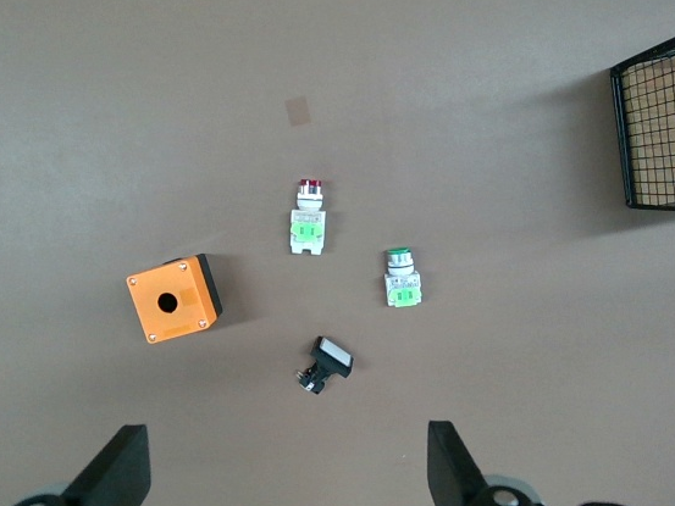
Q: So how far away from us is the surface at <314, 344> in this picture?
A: 0.557 m.
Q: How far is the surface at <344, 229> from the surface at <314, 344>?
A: 0.140 m.
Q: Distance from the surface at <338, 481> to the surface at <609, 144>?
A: 0.508 m.
